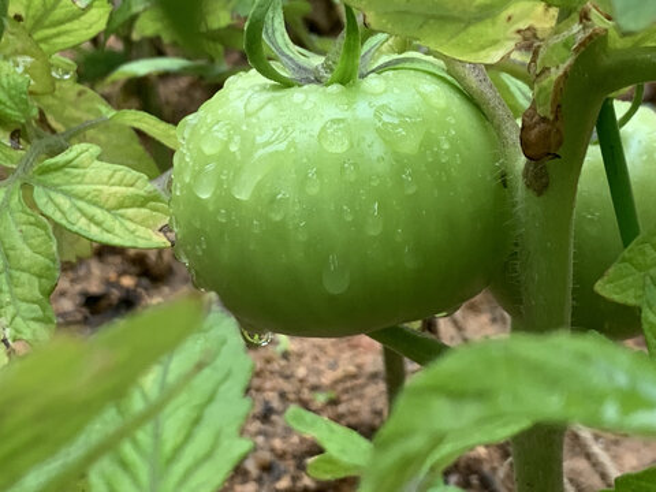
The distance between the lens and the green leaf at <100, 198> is 35 cm.
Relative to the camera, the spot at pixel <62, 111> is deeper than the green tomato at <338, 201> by 14 cm.
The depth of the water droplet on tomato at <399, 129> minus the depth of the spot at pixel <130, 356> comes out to 12 cm.
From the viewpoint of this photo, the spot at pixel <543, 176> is 30 cm away.
